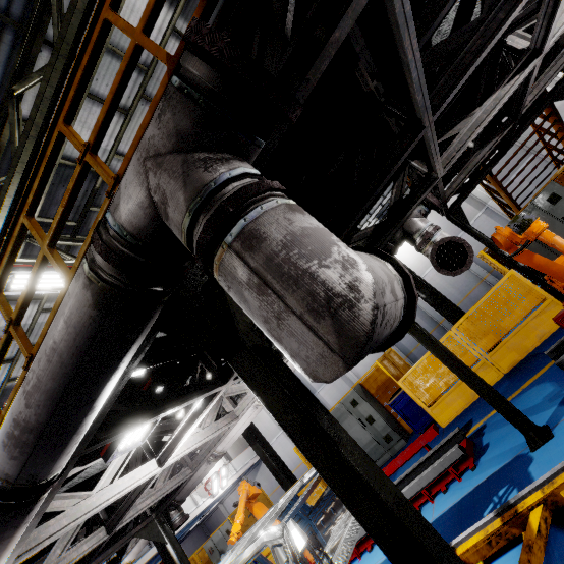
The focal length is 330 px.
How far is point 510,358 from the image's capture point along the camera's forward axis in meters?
7.45

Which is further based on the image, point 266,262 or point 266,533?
point 266,533

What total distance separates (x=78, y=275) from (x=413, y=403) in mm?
9448

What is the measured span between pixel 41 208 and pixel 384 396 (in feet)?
35.5

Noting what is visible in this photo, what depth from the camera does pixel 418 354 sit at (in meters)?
23.6

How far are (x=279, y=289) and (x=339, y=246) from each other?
288mm

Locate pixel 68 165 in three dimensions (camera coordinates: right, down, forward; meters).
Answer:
(-4.41, -2.43, 6.87)

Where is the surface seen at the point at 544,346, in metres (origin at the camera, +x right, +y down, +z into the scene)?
(5.64, 1.38, 6.83)

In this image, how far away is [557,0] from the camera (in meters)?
3.49

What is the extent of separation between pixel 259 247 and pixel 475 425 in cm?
745

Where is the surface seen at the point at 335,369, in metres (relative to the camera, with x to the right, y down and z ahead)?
(0.18, 0.28, 1.05)

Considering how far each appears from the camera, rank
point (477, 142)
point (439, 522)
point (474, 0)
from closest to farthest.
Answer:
1. point (474, 0)
2. point (439, 522)
3. point (477, 142)

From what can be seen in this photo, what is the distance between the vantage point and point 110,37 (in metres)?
5.77

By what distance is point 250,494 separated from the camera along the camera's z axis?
715 cm

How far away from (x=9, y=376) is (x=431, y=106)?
12.2 metres

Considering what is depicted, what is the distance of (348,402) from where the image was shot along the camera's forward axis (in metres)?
10.8

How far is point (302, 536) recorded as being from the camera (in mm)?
3253

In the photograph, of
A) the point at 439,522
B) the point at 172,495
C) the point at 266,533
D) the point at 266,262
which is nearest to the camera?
the point at 266,262

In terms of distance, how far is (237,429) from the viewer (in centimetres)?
722

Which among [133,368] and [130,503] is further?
[130,503]

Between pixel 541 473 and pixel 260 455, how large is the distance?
32.7 feet

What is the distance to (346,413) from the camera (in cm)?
1079

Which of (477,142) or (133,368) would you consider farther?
(477,142)
